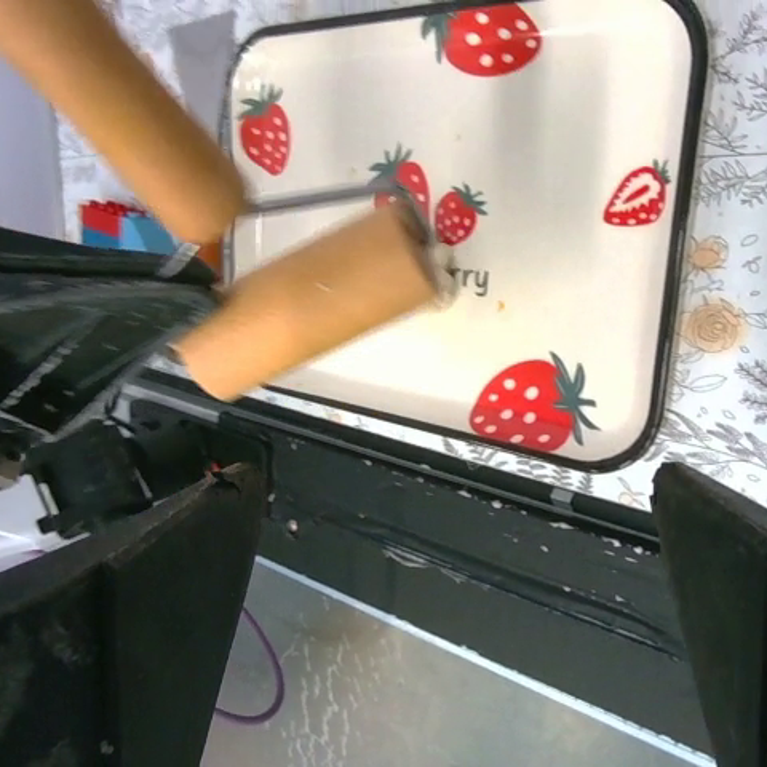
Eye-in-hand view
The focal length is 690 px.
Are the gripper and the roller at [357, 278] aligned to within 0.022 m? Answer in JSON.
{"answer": false}
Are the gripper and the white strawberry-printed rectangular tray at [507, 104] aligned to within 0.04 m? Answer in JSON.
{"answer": false}
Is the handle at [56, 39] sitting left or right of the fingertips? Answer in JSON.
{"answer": "left"}
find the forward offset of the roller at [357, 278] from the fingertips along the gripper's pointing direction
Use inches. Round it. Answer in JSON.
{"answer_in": 4}
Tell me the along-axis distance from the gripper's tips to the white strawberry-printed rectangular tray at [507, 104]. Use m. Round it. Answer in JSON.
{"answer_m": 0.31}
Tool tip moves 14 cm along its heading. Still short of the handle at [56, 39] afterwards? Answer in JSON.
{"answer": false}
